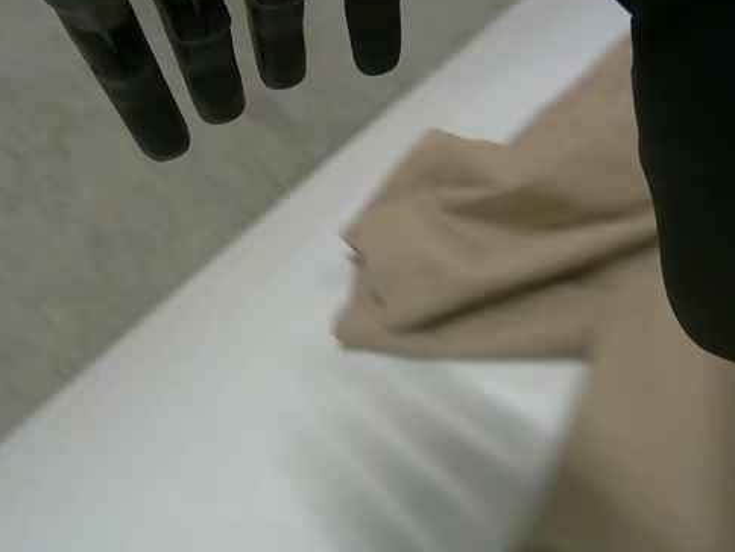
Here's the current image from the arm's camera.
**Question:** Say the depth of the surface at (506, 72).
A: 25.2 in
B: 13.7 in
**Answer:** A

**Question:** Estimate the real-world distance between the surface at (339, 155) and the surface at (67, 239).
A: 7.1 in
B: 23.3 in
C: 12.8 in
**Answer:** C

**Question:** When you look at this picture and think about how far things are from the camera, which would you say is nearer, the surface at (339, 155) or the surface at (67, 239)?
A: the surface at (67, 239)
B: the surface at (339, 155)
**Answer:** A

